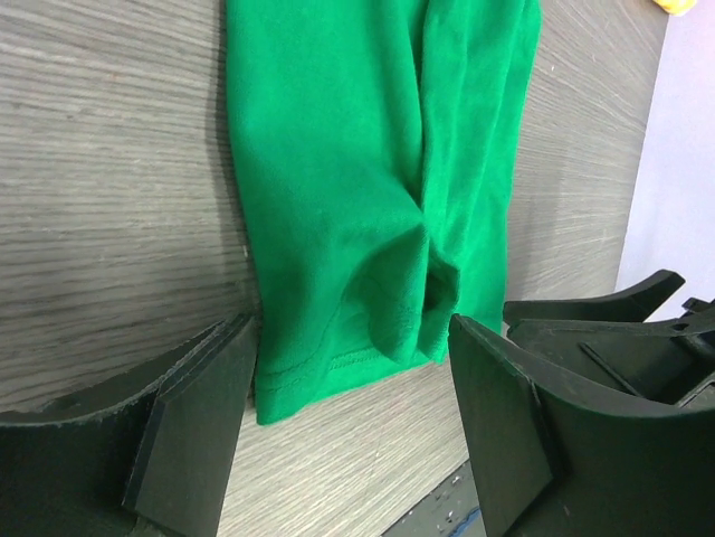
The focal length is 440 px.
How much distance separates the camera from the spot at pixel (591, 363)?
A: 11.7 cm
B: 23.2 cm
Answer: B
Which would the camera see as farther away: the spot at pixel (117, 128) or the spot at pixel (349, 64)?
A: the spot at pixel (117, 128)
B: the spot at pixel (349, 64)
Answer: B
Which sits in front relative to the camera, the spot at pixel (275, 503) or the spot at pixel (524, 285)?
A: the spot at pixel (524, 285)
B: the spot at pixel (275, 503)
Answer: B
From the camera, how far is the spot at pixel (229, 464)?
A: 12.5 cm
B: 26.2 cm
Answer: A
